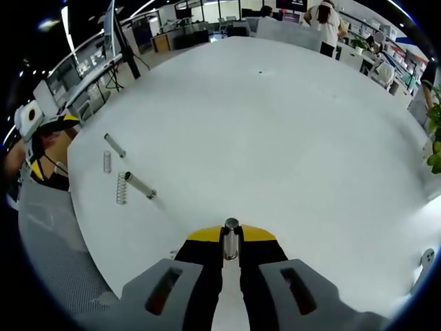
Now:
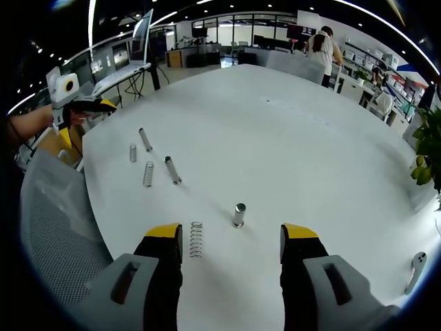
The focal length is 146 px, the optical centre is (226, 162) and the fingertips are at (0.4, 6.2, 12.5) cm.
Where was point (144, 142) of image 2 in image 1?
[114, 148]
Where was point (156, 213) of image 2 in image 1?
[135, 233]
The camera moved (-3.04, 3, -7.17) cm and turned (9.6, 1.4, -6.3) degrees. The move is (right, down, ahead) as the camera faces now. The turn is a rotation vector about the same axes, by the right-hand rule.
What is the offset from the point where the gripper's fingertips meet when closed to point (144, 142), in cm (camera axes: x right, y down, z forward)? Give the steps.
In image 1: (114, 148)
Lens distortion: too large to triangulate
Depth ≈ 28.0 cm
Right of the camera ≈ -18.0 cm
Down from the camera ≈ -4.4 cm
Offset = (right, down, depth) − fingertips = (-18.0, -4.4, 28.0) − (0.4, 6.2, 12.5) = (-18.4, -10.6, 15.5) cm
Between the fingers? no
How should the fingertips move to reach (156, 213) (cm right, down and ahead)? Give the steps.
In image 1: (135, 233)
Lens distortion: too large to triangulate
Depth ≈ 20.3 cm
Right of the camera ≈ -11.1 cm
Down from the camera ≈ 8.1 cm
Offset = (right, down, depth) − fingertips = (-11.1, 8.1, 20.3) − (0.4, 6.2, 12.5) = (-11.5, 1.9, 7.8) cm
Between the fingers? no
